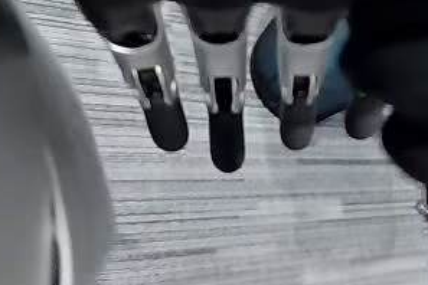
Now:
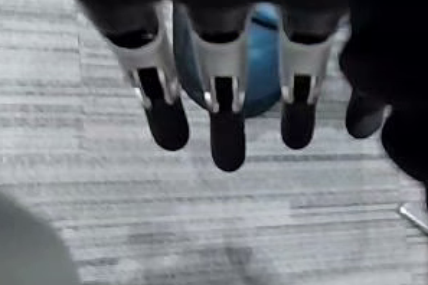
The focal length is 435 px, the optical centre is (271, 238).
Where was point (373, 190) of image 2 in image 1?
[400, 190]
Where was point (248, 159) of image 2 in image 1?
[310, 161]
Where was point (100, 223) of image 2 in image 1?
[200, 217]
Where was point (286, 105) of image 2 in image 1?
on the gripper
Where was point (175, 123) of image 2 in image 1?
on the gripper
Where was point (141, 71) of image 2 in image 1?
on the gripper
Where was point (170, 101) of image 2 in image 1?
on the gripper
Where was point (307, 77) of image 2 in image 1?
on the gripper
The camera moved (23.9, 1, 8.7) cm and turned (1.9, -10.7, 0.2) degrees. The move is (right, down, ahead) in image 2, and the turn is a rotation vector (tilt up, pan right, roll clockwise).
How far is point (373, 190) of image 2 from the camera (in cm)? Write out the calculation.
Match in image 1: (400, 190)
Lens distortion: small
Without the rotation = (400, 190) rotated by (-1.9, 10.7, -0.2) degrees = (494, 201)
Shift in x = 494 − 373 = 121 px
Pixels from centre = 494 − 271 = 223 px
Depth = (focal length × move right − pixels from centre × move ahead) ÷ shift = (435 × 23.9 − 223 × 8.7) ÷ 121 = (10396.5 − 1940.1) ÷ 121 = 8456.4 ÷ 121 = 69.9 cm
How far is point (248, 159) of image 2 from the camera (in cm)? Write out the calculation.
Match in image 1: (310, 161)
Lens distortion: small
Without the rotation = (310, 161) rotated by (-1.9, 10.7, -0.2) degrees = (394, 173)
Shift in x = 394 − 248 = 146 px
Pixels from centre = 394 − 271 = 123 px
Depth = (focal length × move right − pixels from centre × move ahead) ÷ shift = (435 × 23.9 − 123 × 8.7) ÷ 146 = (10396.5 − 1070.1) ÷ 146 = 9326.4 ÷ 146 = 63.9 cm
